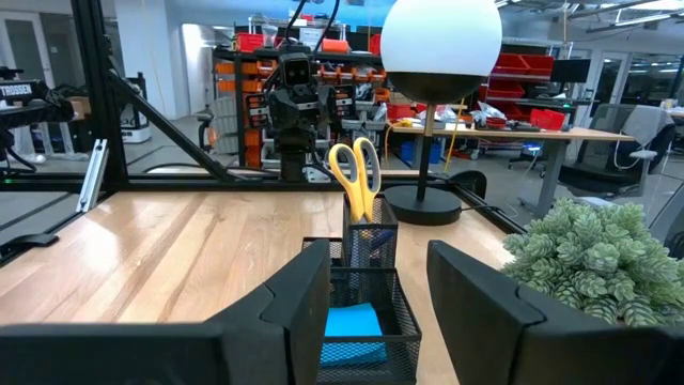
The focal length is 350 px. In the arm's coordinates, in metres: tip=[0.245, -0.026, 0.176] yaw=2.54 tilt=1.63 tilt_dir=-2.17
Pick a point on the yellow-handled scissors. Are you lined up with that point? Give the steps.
Yellow-handled scissors: at (361, 193)
Going straight down, the gripper lands: below the picture
Gap right in the picture ≈ 0.011 m
Gap up in the picture ≈ 0.278 m
Picture right, in the arm's axes = (cos(yaw), sin(yaw)) = (cos(2.54), sin(2.54)) = (-0.824, 0.566)
Picture up, in the arm's axes = (-sin(yaw), cos(yaw)) = (-0.566, -0.824)
Move = gap right * picture right + gap up * picture up = 0.011 * (-0.824, 0.566) + 0.278 * (-0.566, -0.824) = (-0.166, -0.223) m
Target = tip + move = (0.245, -0.026) + (-0.166, -0.223) = (0.079, -0.249) m
Distance to move = sqrt((-0.166)^2 + (-0.223)^2) = 0.278 m
Lined up (within 0.02 m)? 0.278 >= 0.02, so no
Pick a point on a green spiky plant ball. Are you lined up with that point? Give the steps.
Green spiky plant ball: at (592, 260)
Going straight down, the gripper lands: below the picture
Gap right in the picture ≈ 0.181 m
Gap up in the picture ≈ 0.135 m
Picture right, in the arm's axes = (cos(yaw), sin(yaw)) = (cos(2.54), sin(2.54)) = (-0.824, 0.566)
Picture up, in the arm's axes = (-sin(yaw), cos(yaw)) = (-0.566, -0.824)
Move = gap right * picture right + gap up * picture up = 0.181 * (-0.824, 0.566) + 0.135 * (-0.566, -0.824) = (-0.226, -0.009) m
Target = tip + move = (0.245, -0.026) + (-0.226, -0.009) = (0.019, -0.035) m
Distance to move = sqrt((-0.226)^2 + (-0.009)^2) = 0.226 m
Lined up (within 0.02 m)? 0.226 >= 0.02, so no
